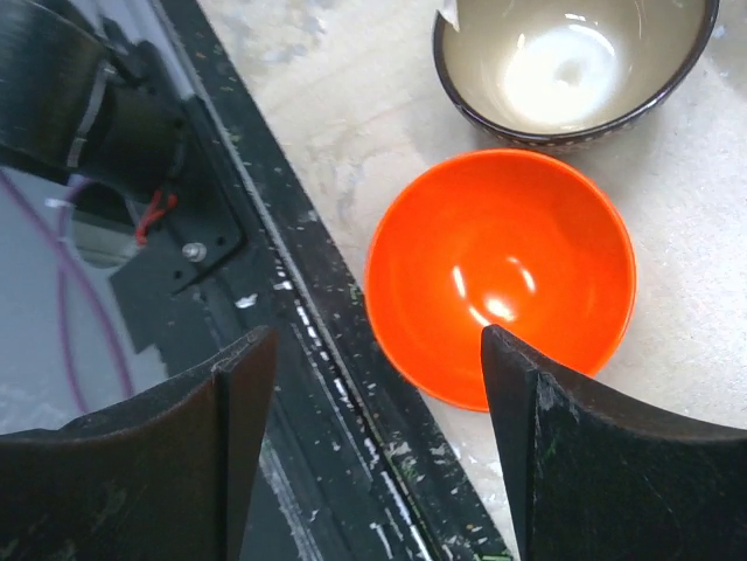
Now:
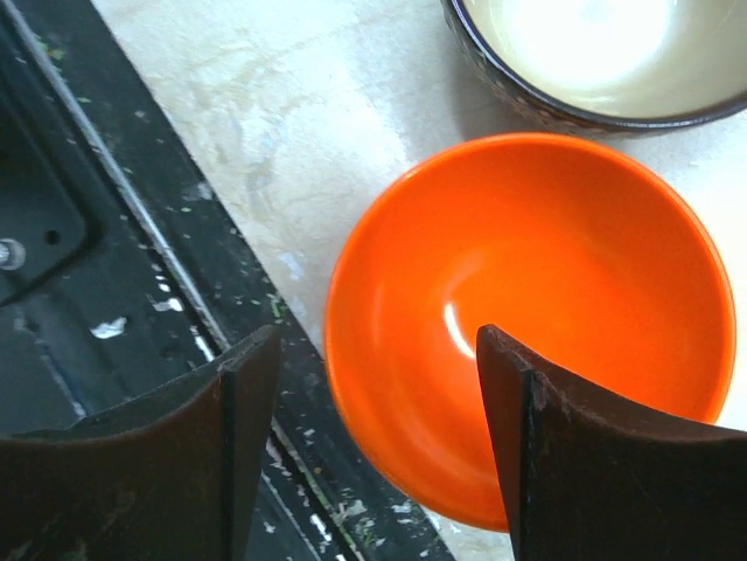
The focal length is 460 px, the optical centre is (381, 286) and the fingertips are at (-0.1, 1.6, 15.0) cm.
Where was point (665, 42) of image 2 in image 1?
[613, 85]
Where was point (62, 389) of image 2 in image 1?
[216, 340]
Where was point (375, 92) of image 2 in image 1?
[421, 143]
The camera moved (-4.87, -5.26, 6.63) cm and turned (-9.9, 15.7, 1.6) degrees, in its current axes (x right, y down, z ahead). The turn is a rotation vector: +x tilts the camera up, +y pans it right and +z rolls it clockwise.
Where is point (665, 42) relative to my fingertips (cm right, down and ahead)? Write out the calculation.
In image 1: (613, 85)
Lens distortion: small
Corrected for the turn = (613, 85) rotated by (9.9, -15.7, -1.6) degrees = (478, 2)
Disparity in x = 478 - 665 = -187 px
Pixels from centre = 478 - 381 = 97 px
Depth = (focal length * move right - pixels from centre * move ahead) / disparity = (460 * (-4.87) - 97 * 6.63) / (-187) = (-2240.2 - 643.11) / (-187) = -2883.31 / (-187) = 15.4 cm
Right of the camera ~ 9.7 cm
Down from the camera ~ -8.3 cm
From the fingertips = (right, down, depth) - fingertips = (9.7, -8.3, 15.4) - (-0.1, 1.6, 15.0) = (9.8, -9.9, 0.4) cm
Between the fingers? no
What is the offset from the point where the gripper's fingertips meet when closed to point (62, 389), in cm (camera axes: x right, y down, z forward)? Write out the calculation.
In image 1: (216, 340)
Lens distortion: small
Corrected for the turn = (216, 340) rotated by (9.9, -15.7, -1.6) degrees = (56, 269)
Disparity in y = 269 - 389 = -120 px
Pixels from centre = 269 - 286 = -17 px
Depth = (focal length * move down - pixels from centre * move ahead) / disparity = (460 * (-5.26) - (-17) * 6.63) / (-120) = (-2419.6 - (-112.71)) / (-120) = -2306.89 / (-120) = 19.2 cm
Right of the camera ~ -13.5 cm
Down from the camera ~ 4.4 cm
From the fingertips = (right, down, depth) - fingertips = (-13.5, 4.4, 19.2) - (-0.1, 1.6, 15.0) = (-13.4, 2.8, 4.2) cm
Between the fingers? no
